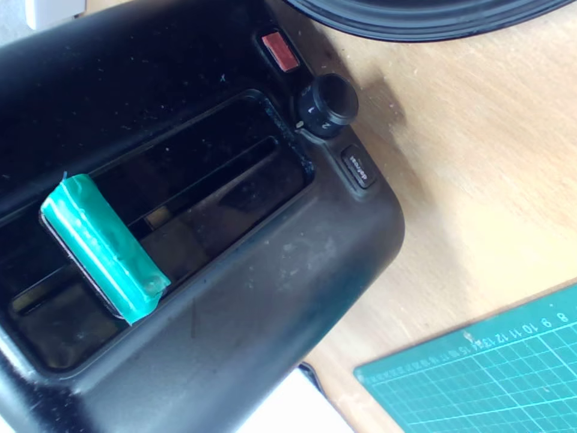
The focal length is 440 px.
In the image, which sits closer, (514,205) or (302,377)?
(514,205)

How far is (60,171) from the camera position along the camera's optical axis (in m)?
0.176

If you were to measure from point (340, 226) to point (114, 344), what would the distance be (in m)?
0.126

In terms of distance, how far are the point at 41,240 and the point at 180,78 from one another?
9.8 cm

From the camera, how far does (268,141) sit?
23.4 cm

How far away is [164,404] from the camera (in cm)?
17.5

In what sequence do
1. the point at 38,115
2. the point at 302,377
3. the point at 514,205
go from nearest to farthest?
the point at 38,115, the point at 514,205, the point at 302,377

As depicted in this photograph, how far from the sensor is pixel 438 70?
246 mm

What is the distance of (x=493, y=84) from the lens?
0.231 m

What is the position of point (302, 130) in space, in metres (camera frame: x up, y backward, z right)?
(0.047, -0.244, 0.007)

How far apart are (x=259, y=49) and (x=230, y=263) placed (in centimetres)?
12.1

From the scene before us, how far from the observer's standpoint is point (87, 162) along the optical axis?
0.182m

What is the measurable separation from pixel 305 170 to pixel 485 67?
104 mm

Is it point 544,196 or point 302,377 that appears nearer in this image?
point 544,196

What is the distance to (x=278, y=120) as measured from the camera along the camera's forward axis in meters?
0.240

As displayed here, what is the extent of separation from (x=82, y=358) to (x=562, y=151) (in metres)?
0.234

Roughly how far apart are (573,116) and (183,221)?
0.616 feet

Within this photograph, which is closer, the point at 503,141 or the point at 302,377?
the point at 503,141

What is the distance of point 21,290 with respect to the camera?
161 mm

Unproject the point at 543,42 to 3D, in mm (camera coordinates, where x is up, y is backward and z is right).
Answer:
(79, -207, 117)

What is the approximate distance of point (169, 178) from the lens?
0.653 feet

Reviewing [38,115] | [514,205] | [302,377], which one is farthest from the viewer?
[302,377]

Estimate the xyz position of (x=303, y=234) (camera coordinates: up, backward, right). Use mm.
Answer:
(-9, -226, 8)
